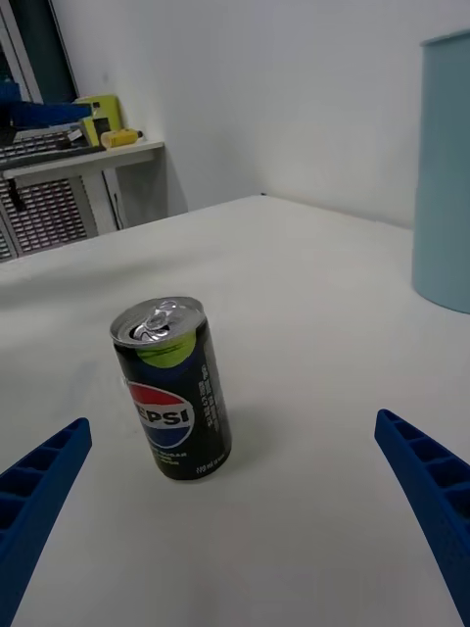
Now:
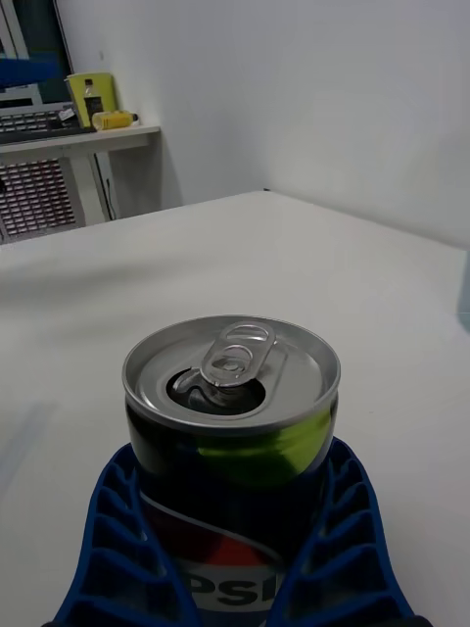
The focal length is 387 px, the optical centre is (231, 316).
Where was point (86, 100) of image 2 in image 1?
[94, 121]
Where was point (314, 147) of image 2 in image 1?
[301, 154]
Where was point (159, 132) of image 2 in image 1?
[163, 147]
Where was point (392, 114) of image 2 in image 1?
[362, 123]
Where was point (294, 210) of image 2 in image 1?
[286, 210]
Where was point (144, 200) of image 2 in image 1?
[151, 211]
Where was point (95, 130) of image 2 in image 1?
[104, 149]
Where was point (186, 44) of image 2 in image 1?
[184, 67]
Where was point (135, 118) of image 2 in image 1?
[140, 134]
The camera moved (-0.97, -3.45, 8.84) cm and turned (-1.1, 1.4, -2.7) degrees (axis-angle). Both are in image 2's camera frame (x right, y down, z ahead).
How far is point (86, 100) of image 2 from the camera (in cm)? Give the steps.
Match in image 1: (94, 121)
Lens distortion: small
With the camera's turn undone = (94, 121) rotated by (1.1, -1.4, 2.7) degrees = (92, 103)
Shift in x = 92 − 86 = 6 px, too small to triangulate
Depth by eye ≈ 151.5 cm
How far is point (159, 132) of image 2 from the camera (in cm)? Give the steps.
Match in image 1: (163, 147)
Lens distortion: small
With the camera's turn undone = (163, 147) rotated by (1.1, -1.4, 2.7) degrees = (161, 134)
Shift in x = 161 − 159 = 2 px, too small to triangulate
Depth by eye ≈ 143.2 cm
